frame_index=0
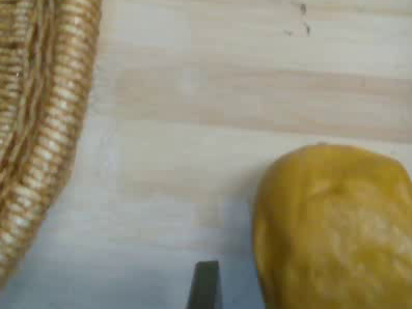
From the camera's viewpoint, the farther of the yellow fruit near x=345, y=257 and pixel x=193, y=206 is pixel x=193, y=206.
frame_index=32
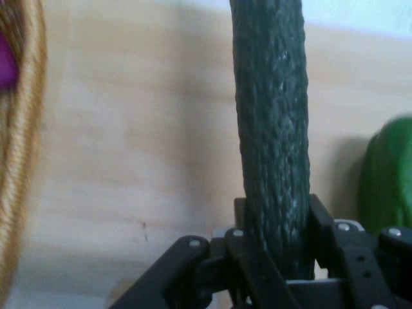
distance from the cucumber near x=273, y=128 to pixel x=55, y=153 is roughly 6.7 inches
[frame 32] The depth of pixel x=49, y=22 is 11.2 inches.
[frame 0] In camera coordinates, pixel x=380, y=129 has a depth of 9.0 inches.
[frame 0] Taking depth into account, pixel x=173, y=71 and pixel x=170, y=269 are 2.9 inches apart.
